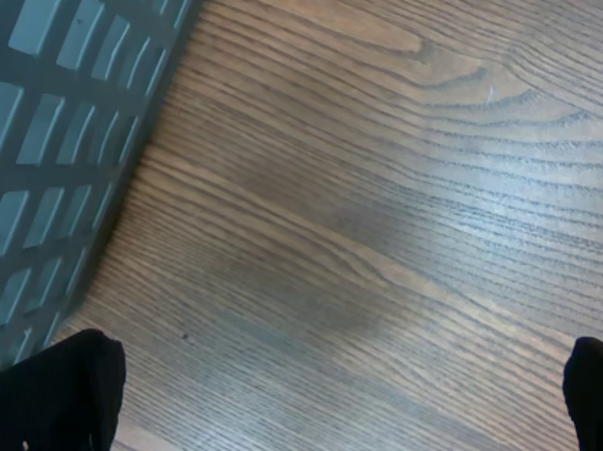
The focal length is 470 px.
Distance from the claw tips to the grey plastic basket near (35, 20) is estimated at one hundred twenty-nine millimetres.
